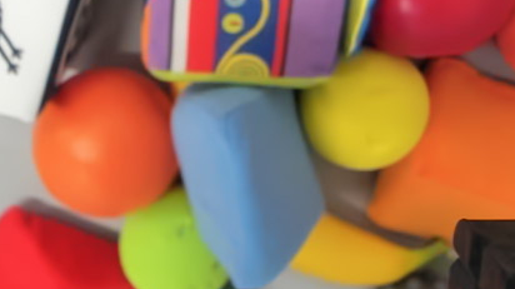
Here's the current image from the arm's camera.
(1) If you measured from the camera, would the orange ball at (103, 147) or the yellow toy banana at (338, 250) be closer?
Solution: the orange ball
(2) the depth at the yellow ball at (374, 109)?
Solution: 11.4 inches
